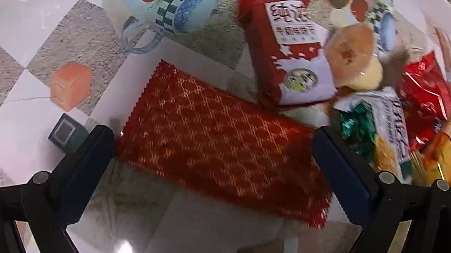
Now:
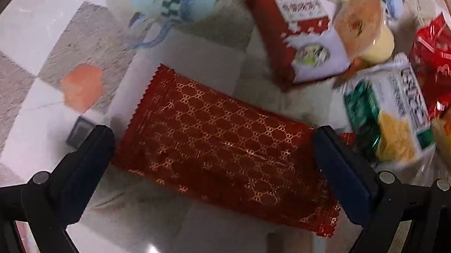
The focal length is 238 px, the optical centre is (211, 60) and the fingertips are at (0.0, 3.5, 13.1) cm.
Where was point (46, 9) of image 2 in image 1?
[42, 1]
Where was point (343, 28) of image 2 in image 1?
[333, 55]
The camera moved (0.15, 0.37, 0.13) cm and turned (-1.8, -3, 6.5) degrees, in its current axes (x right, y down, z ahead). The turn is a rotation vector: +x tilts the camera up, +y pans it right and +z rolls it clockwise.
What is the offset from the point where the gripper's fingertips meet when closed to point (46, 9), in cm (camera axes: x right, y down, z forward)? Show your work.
In image 1: (42, 1)
Lens distortion: too large to triangulate
Depth by eye ≈ 14.5 cm
Right of the camera ≈ -12.5 cm
Down from the camera ≈ -3.9 cm
From the fingertips = (right, down, depth) - fingertips = (-12.5, -3.9, 14.5) - (0.0, 3.5, 13.1) = (-12.5, -7.4, 1.4) cm
Would closing now pinch that exact spot? no
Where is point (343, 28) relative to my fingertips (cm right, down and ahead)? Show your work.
In image 1: (333, 55)
Lens distortion: too large to triangulate
Depth by eye ≈ 13.8 cm
Right of the camera ≈ 8.6 cm
Down from the camera ≈ -2.1 cm
From the fingertips = (right, down, depth) - fingertips = (8.6, -2.1, 13.8) - (0.0, 3.5, 13.1) = (8.6, -5.6, 0.7) cm
Would closing now pinch that exact spot? no
